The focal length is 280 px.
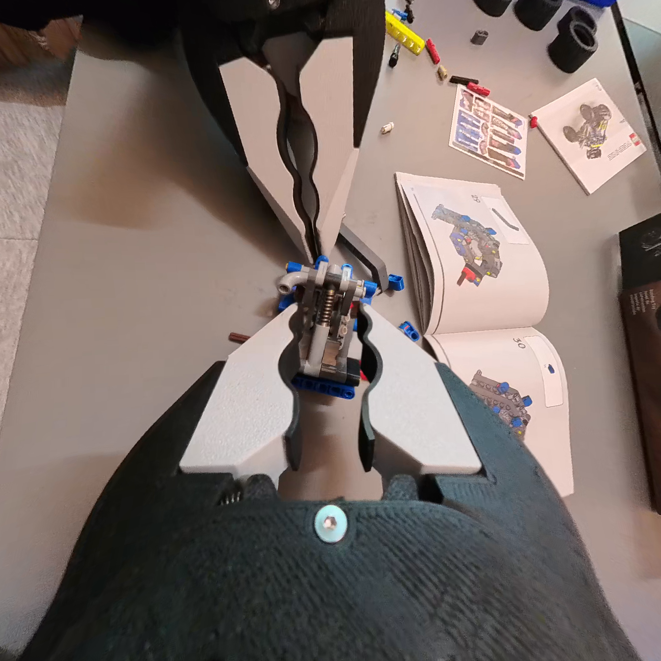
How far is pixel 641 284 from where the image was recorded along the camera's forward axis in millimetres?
253

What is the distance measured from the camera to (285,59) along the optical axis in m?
0.14

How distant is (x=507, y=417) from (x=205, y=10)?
0.28 m

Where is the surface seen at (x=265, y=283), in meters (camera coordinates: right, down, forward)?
(-0.042, -0.031, 0.182)

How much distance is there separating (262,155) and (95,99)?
131mm

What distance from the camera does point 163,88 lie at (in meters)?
0.19

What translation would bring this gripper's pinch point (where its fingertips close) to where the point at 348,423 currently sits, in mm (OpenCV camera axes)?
(12, 74, 25)

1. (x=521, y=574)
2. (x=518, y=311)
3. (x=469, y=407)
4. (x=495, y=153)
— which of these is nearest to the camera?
(x=521, y=574)

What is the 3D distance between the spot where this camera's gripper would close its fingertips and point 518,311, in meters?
0.16

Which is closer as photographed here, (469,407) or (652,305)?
(469,407)

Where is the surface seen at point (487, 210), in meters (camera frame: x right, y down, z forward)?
(0.133, -0.101, 0.234)

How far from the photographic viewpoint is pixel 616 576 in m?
0.20

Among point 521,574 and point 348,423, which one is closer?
point 521,574

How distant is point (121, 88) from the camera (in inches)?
7.18

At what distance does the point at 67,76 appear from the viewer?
0.23 metres

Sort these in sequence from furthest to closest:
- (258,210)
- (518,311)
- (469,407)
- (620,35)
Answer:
(620,35) > (518,311) > (258,210) > (469,407)

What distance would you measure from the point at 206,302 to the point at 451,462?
156 mm

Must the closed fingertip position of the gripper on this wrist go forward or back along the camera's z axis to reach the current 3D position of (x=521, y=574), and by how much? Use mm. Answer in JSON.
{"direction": "back", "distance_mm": 109}

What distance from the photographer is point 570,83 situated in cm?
32.1

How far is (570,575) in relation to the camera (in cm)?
4.7

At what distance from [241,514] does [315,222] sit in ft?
0.47

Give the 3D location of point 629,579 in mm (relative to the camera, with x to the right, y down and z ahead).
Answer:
(223, 186, 207)

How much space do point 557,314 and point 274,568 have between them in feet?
0.96

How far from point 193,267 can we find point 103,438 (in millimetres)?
104

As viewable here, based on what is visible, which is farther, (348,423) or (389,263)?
(389,263)

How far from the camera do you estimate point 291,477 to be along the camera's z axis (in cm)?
16.2

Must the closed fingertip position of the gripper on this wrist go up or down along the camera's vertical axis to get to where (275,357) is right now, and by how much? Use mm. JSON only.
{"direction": "down", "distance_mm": 24}
